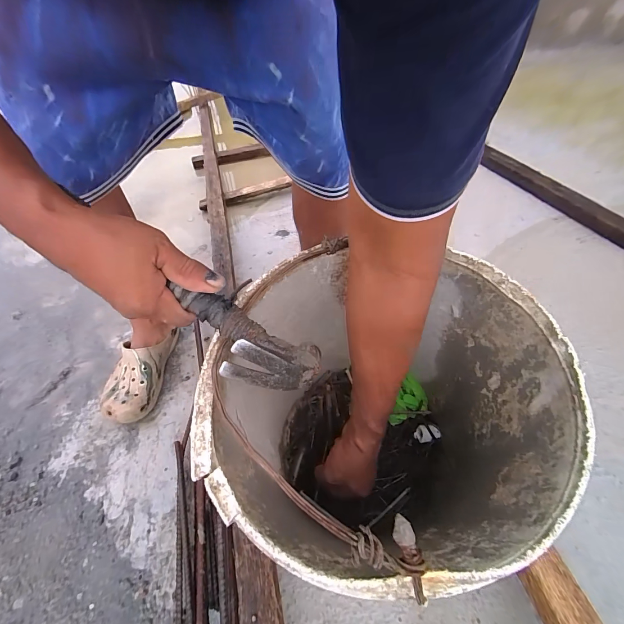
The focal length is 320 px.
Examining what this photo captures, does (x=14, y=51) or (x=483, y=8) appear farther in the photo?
(x=14, y=51)

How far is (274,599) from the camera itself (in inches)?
16.02

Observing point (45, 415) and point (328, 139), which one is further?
point (45, 415)

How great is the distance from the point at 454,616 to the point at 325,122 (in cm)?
68.2

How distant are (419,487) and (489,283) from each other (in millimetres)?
356

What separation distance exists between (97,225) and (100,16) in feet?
0.974

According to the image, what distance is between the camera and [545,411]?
0.949 ft

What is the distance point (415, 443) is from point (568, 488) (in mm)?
313

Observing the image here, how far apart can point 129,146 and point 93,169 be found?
0.216 feet

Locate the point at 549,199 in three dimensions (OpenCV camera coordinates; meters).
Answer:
(0.781, -0.370, 1.055)

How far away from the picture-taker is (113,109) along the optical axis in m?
0.440

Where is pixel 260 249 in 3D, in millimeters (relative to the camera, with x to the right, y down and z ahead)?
(-161, -195, 1005)

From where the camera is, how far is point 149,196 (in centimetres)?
132.3

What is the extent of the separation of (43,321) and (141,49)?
2.690ft

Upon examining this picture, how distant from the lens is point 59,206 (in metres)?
0.229

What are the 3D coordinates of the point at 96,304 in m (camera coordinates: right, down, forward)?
(-0.599, -0.020, 0.892)

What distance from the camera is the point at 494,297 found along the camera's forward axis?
330 millimetres

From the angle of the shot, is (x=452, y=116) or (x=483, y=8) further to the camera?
(x=452, y=116)

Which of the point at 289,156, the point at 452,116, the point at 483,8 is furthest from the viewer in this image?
the point at 289,156

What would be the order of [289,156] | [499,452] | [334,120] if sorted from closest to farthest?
[499,452]
[334,120]
[289,156]

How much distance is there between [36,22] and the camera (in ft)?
1.203

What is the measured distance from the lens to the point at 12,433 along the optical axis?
26.27 inches

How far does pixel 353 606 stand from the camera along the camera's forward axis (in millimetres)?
456
